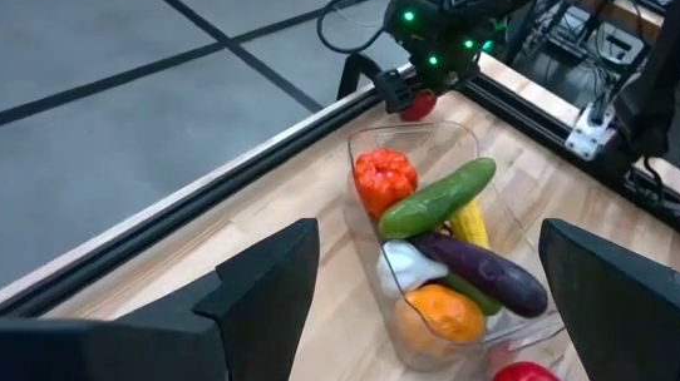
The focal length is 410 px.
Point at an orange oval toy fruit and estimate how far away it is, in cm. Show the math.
Location: (452, 315)
Endpoints: (400, 333), (474, 304)
Apparent span = sqrt((474 - 400)^2 + (333 - 304)^2) = 79 px
Physical span: about 7.8 cm
Depth = focal length * physical span / apparent span = 410 * 7.8 / 79 = 40.5 cm
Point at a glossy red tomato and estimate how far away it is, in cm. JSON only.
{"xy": [424, 103], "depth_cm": 63.5}
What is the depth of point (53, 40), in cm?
178.2
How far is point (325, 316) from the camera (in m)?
0.41
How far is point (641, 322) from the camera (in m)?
0.07
